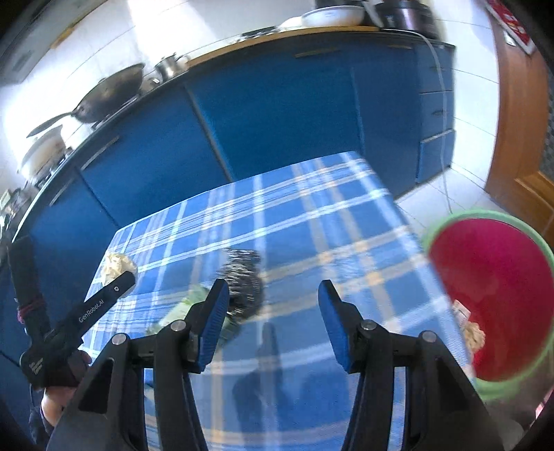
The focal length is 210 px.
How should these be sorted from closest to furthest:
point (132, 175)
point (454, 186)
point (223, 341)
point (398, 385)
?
point (398, 385)
point (223, 341)
point (132, 175)
point (454, 186)

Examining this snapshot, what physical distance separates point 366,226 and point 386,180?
0.769 metres

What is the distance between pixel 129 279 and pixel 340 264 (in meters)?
0.230

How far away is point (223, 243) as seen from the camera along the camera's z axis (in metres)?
0.270

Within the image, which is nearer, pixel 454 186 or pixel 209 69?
pixel 209 69

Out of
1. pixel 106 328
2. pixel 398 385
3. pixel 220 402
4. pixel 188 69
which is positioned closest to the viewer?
pixel 398 385

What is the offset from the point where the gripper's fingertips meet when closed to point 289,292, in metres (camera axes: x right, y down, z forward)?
(0.013, 0.022, 0.062)

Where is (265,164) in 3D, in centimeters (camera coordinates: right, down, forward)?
(-2.7, -18.9, 60.4)

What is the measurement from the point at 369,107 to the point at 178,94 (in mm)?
597

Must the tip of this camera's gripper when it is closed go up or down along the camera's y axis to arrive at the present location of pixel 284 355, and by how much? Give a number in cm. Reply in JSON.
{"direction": "down", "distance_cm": 6.5}

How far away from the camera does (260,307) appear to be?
18.9 centimetres

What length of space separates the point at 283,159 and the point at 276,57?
1.006 ft

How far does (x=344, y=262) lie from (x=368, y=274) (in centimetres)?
2.7

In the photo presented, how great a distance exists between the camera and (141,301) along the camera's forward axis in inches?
9.56

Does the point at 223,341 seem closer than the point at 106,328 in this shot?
Yes

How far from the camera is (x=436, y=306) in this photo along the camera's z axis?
0.427 ft

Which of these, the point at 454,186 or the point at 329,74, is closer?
the point at 329,74

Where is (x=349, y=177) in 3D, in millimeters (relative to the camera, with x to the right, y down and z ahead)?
(106, -74, 282)

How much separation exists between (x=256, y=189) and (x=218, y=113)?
0.288m

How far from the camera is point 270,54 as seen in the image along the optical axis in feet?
1.336

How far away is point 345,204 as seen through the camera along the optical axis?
248 millimetres

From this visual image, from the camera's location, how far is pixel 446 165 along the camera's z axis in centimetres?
93.8

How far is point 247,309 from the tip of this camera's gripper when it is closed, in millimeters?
66

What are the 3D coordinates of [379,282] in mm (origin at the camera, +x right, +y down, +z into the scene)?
(92, 47, 167)

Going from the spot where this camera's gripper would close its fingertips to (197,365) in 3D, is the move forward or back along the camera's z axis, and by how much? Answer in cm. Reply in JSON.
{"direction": "back", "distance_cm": 6.7}

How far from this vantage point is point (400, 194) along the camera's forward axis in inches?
36.70

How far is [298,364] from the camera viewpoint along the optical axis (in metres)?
0.142
